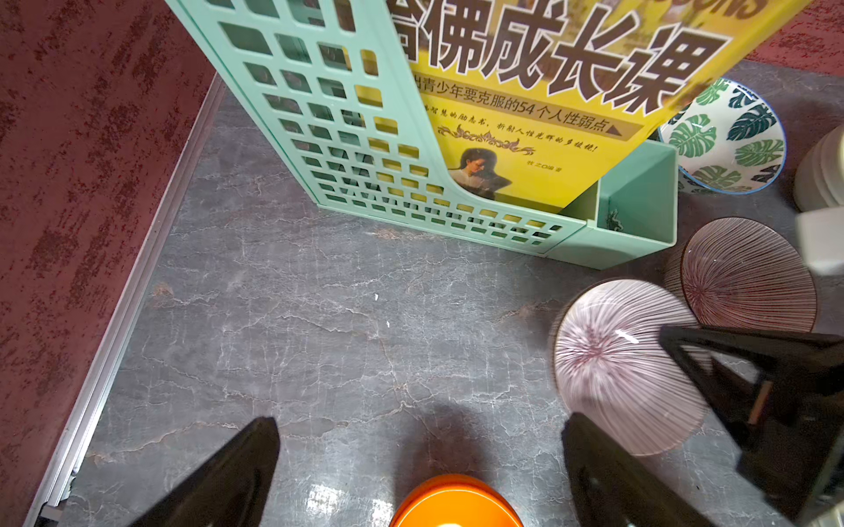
the green rack at 303,64 L-R distance from jaws: 0.058 meters to the left
the orange bowl at 452,500 offset from gripper (L/R): 0.025 meters to the right
the yellow book at 549,83 L/R of the fingertips: Right
end effector advance needed to reach the orange bowl at 452,500: 0.059 meters
fingertip plane to the green rack at 303,64: 0.113 meters
the yellow book at 549,83 distance to camera: 0.144 meters
the yellow book at 549,83 vertical alignment error from the gripper's centerline, hand camera: 0.095 meters up
